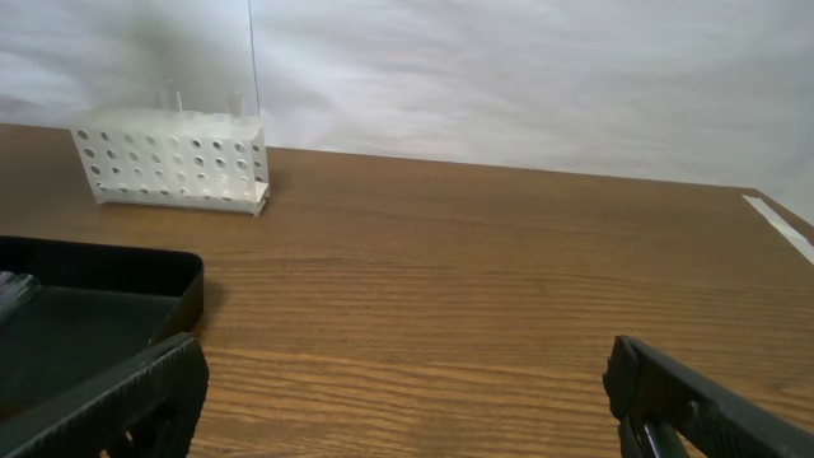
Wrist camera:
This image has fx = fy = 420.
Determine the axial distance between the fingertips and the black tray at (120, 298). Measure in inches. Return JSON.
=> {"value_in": 6.4}
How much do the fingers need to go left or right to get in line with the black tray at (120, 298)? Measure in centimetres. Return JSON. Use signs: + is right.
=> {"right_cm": -24.2}
